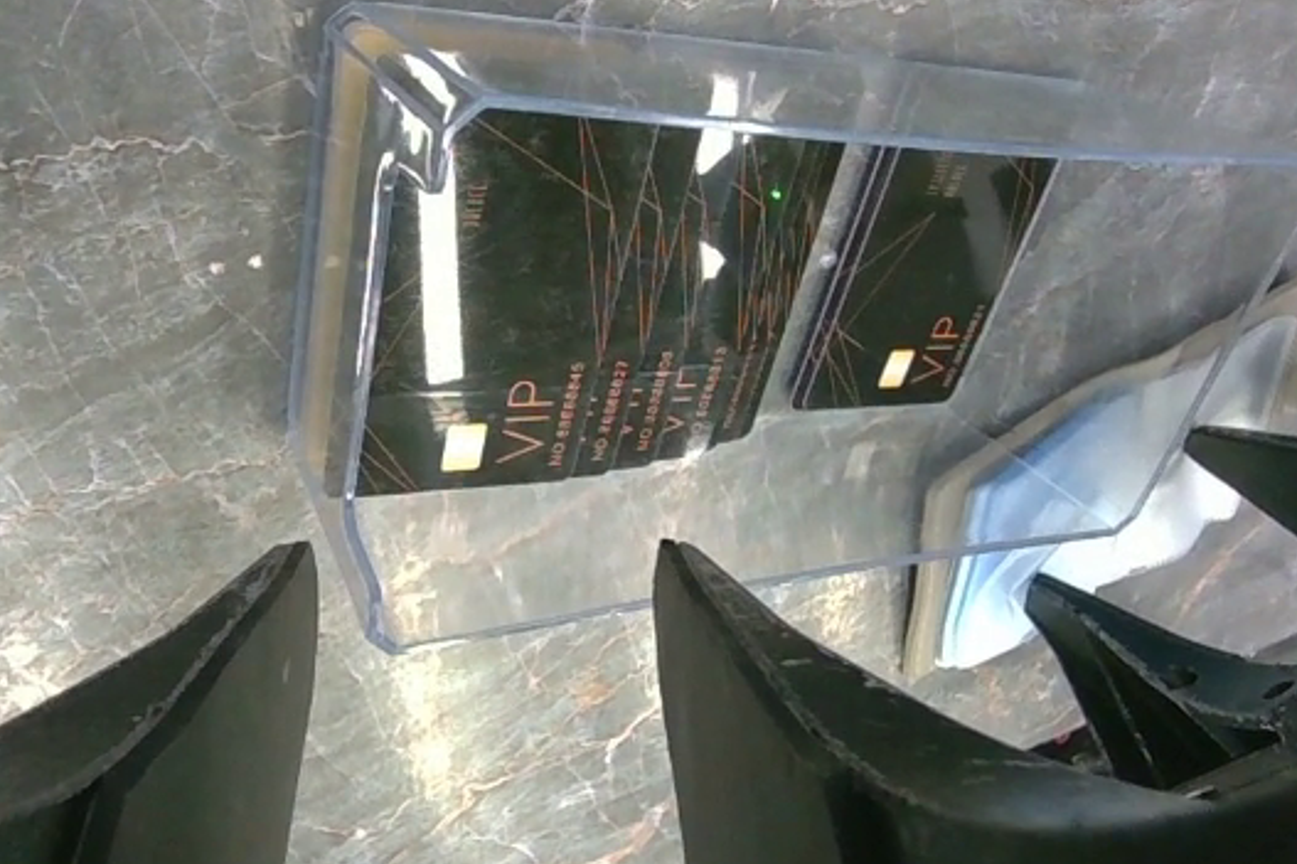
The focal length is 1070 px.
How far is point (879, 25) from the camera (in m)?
0.229
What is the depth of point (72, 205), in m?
0.182
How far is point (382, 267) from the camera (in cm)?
19.2
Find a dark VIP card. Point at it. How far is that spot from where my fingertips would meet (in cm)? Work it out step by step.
Where the fingertips would meet: pixel (485, 565), depth ≈ 14.9 cm
Dark VIP card: pixel (948, 205), depth ≈ 25.5 cm
Forward = object depth − fingertip depth = 25.5 − 14.9 = 10.6 cm
Right of the fingertips ≈ 11.0 cm
Down from the fingertips ≈ -7.3 cm
Total distance = √(forward² + right² + down²) = √(10.6² + 11.0² + (-7.3)²) = 16.9 cm
